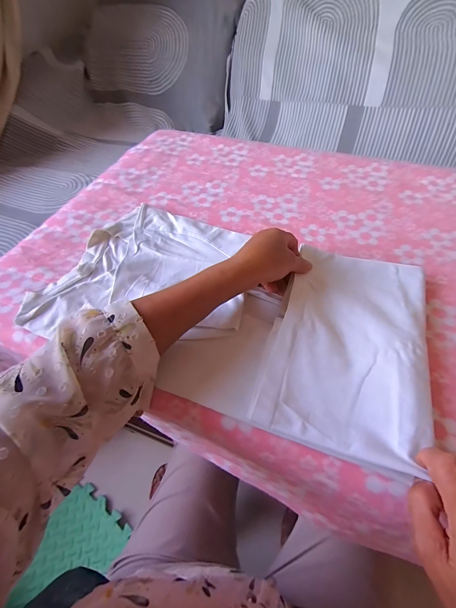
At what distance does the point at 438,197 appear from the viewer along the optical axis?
1.705 feet

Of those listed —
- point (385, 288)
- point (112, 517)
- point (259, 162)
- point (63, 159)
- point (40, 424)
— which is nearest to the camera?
point (40, 424)

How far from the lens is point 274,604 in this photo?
33.4cm

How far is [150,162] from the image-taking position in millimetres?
630

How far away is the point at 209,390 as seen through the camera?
0.305 m

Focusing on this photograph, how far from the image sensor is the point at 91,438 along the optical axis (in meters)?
0.266

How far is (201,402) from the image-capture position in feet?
0.987

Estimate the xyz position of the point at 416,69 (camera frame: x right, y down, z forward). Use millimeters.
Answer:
(684, -851, 1030)

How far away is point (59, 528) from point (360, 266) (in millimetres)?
1036

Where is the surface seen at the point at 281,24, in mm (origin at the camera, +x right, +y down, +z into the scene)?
(230, -1190, 1211)

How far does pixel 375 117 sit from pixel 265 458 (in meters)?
1.290

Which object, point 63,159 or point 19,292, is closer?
point 19,292

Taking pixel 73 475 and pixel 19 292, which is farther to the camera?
pixel 19 292

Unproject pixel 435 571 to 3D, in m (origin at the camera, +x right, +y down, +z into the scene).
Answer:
(0.147, 0.190, 0.201)

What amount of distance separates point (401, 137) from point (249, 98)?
2.237 ft

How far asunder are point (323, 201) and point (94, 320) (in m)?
0.446

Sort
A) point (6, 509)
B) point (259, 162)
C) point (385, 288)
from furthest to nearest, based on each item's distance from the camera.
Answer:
1. point (259, 162)
2. point (385, 288)
3. point (6, 509)

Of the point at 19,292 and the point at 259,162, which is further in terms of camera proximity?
the point at 259,162

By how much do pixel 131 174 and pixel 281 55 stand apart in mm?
1095

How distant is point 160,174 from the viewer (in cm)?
60.0

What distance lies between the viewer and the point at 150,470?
0.903 meters

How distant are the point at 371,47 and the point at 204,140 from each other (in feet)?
3.054

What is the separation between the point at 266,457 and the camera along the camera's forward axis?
29.1 cm
